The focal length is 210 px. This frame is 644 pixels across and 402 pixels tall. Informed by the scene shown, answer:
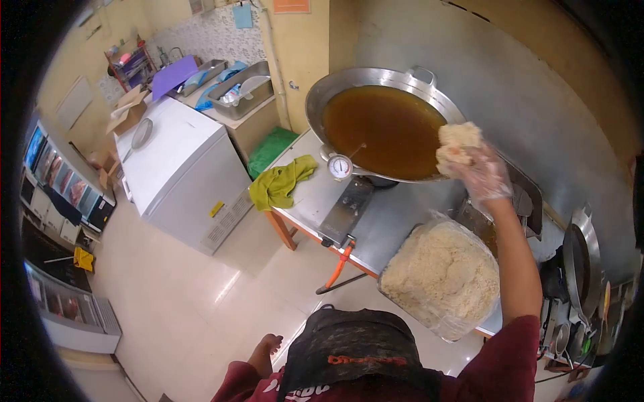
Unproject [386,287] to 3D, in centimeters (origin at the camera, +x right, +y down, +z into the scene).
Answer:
(13.9, 24.2, 53.5)

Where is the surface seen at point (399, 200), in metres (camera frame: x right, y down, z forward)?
(0.239, -0.004, 0.768)

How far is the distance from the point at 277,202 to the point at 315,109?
34.8cm

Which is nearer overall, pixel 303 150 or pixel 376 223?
pixel 376 223

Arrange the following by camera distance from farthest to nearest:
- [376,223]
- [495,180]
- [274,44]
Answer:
[274,44] > [376,223] > [495,180]

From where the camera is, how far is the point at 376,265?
669mm

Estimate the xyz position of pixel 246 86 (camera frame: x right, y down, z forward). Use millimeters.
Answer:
(-607, -767, 1125)

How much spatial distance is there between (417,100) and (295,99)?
2.239 ft

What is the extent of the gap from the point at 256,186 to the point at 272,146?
609 millimetres

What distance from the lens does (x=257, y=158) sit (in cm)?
111.3

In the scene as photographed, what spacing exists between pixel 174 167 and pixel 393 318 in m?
1.219

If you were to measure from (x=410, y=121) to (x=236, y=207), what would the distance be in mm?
1217

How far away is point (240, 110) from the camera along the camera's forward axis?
3.301 ft

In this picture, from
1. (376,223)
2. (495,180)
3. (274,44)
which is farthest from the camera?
(274,44)

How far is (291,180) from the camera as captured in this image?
73.5 centimetres

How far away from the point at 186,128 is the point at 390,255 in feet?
4.215

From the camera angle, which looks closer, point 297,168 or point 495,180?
point 495,180

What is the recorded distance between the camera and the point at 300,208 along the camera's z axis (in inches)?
28.39

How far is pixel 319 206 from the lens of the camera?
72.8 centimetres

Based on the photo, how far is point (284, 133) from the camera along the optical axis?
145.0cm

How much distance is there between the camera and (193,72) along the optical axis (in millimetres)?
1212

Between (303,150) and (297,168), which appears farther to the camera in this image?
(303,150)

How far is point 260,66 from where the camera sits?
115.5 cm
